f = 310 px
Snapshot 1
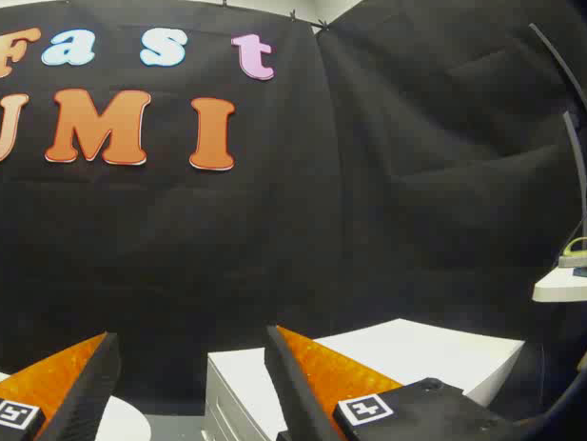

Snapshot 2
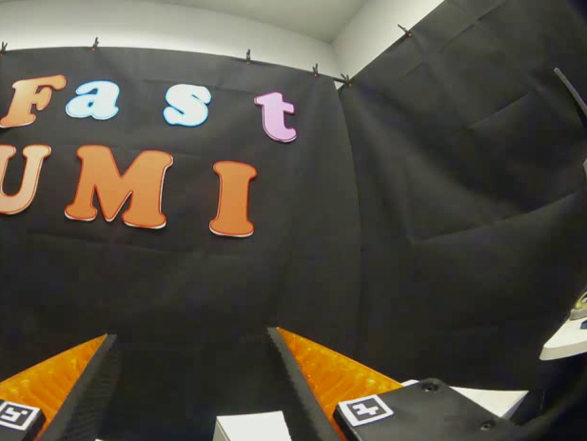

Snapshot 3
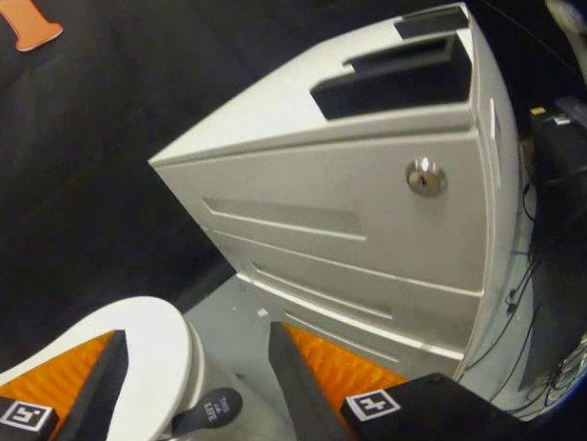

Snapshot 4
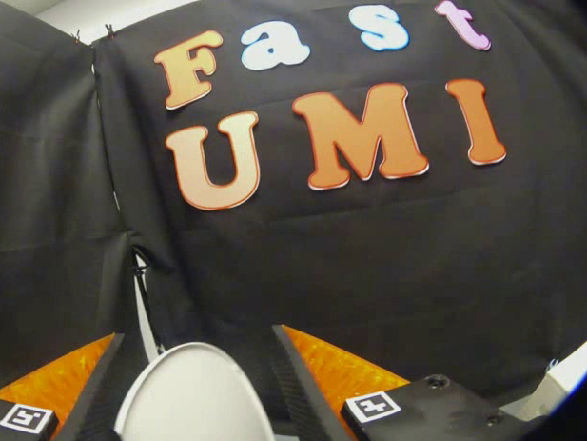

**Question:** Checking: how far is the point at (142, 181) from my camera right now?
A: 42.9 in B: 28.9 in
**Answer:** A: 42.9 in

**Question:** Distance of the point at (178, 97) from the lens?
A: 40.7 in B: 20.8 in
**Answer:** A: 40.7 in

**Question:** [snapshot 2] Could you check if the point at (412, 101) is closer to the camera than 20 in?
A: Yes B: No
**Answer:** B: No

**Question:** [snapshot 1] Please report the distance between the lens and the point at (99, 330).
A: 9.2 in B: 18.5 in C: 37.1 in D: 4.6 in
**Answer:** C: 37.1 in

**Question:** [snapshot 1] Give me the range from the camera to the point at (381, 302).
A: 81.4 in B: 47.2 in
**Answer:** B: 47.2 in

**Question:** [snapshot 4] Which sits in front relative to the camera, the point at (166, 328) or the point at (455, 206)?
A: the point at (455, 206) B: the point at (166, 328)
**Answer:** A: the point at (455, 206)

